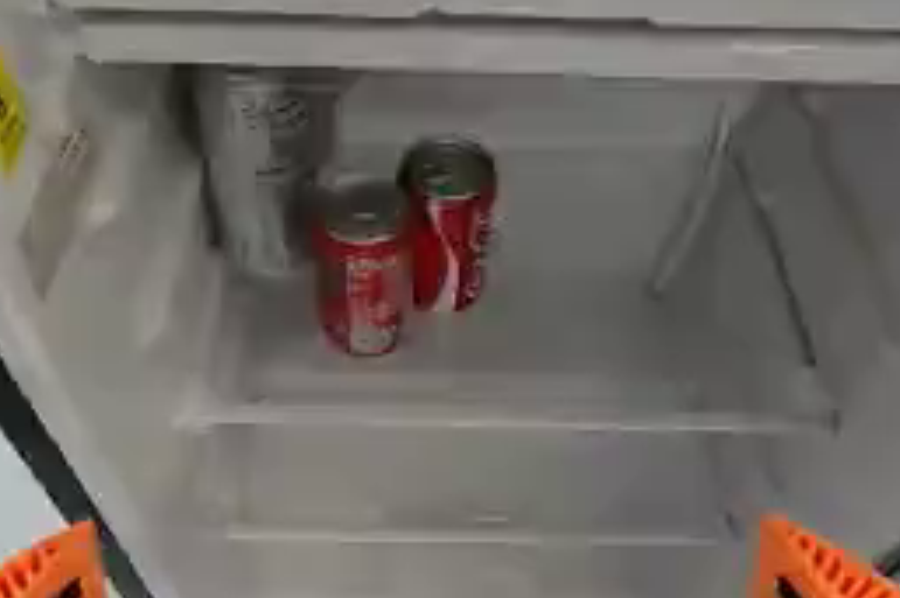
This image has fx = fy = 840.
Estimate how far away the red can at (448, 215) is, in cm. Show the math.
Actual size ~ 10.7 cm
Edge pixels: (448, 138), (448, 309)
Apparent size = 309 - 138 = 171 px
Distance = focal length * actual size / apparent size = 840 * 10.7 / 171 = 52.6 cm
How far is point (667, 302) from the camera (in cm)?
76.0
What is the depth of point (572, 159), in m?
0.675
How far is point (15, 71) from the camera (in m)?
0.285
